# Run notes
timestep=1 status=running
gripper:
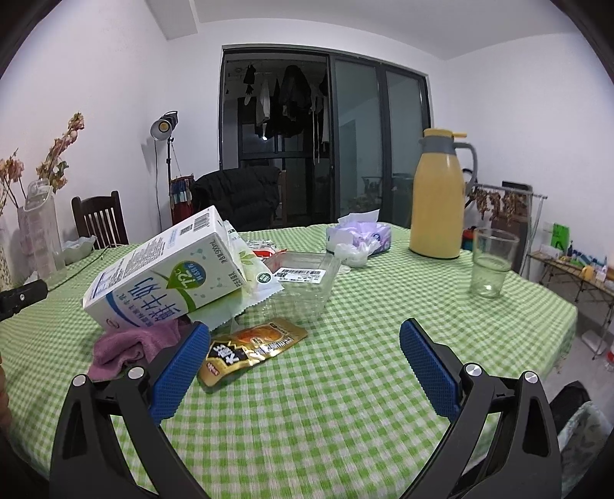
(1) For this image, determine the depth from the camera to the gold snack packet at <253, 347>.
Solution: Roughly 0.22 meters from the viewpoint.
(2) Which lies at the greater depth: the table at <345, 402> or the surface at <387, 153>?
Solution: The more distant is the surface at <387, 153>.
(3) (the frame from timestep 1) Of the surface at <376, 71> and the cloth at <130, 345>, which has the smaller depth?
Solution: The cloth at <130, 345> is closer to the camera.
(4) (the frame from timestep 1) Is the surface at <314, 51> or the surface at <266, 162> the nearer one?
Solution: The surface at <314, 51> is closer to the camera.
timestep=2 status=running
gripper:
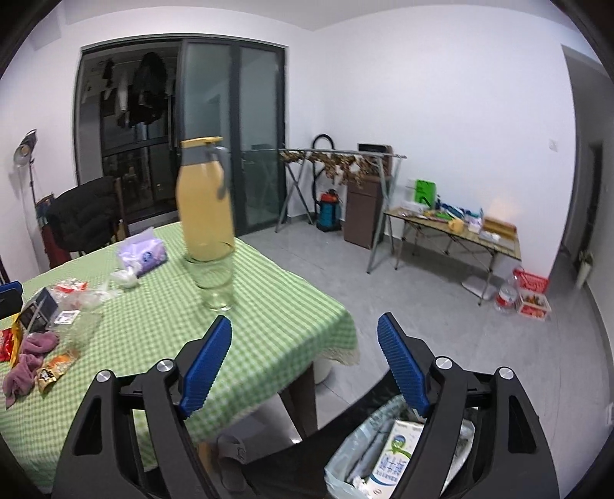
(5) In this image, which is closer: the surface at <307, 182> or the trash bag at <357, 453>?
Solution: It's the trash bag at <357, 453>.
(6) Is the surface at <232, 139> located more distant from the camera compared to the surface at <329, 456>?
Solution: yes
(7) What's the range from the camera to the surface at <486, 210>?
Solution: About 1.56 meters from the camera.
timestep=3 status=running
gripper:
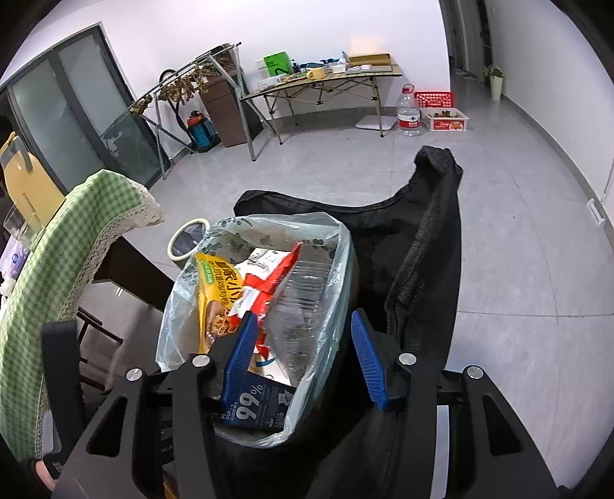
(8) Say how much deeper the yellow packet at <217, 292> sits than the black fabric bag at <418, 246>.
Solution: The yellow packet at <217, 292> is farther by 0.13 meters.
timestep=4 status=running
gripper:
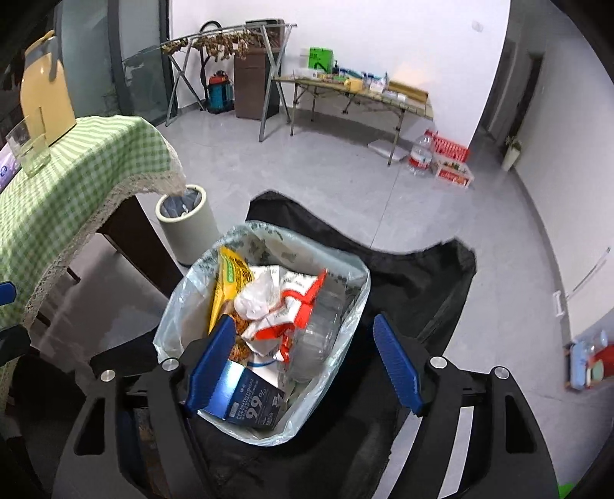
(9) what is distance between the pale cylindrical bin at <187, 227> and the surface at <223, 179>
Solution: approx 0.66 meters
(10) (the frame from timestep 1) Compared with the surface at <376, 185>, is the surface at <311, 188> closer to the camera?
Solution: no
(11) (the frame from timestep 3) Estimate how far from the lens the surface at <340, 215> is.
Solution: About 0.40 meters from the camera.
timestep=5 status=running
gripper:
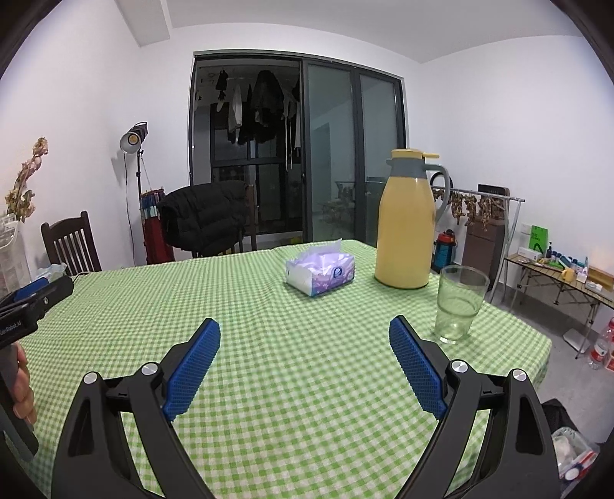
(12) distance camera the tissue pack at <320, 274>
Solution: The tissue pack at <320, 274> sits about 0.46 meters away.
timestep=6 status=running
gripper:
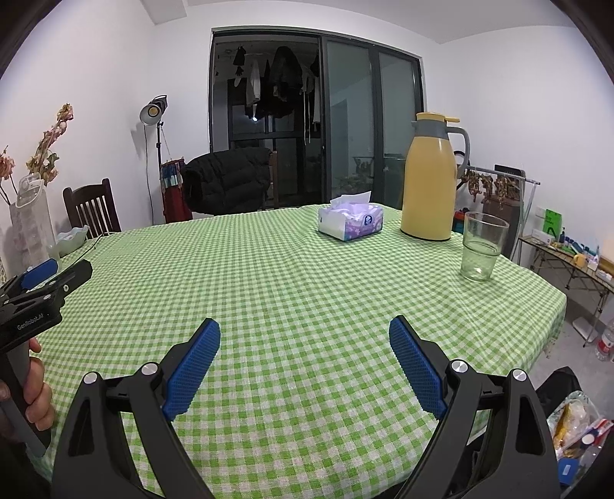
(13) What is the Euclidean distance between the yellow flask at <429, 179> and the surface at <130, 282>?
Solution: That's roughly 0.65 meters.
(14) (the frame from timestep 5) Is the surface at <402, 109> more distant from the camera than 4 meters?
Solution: no
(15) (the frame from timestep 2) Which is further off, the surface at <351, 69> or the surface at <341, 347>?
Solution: Farther: the surface at <351, 69>
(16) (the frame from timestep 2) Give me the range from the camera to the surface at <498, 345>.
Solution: 1.05 meters.
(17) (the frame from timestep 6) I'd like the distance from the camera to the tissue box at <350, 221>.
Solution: That's 0.48 meters.
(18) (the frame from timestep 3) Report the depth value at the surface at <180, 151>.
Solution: Depth: 2.44 meters.
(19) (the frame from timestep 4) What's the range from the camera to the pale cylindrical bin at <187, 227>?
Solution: Somewhere near 0.76 meters.
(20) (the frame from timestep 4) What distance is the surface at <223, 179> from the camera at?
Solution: Roughly 1.32 meters.
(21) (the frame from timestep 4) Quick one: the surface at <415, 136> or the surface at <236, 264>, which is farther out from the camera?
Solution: Looks like the surface at <415, 136>.
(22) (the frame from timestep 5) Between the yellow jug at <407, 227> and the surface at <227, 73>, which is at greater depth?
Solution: The surface at <227, 73>, it's more distant.
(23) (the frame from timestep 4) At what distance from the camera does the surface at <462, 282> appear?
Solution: Its depth is about 0.22 meters.
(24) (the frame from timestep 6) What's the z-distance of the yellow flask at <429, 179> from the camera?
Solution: Looks like 0.46 meters.
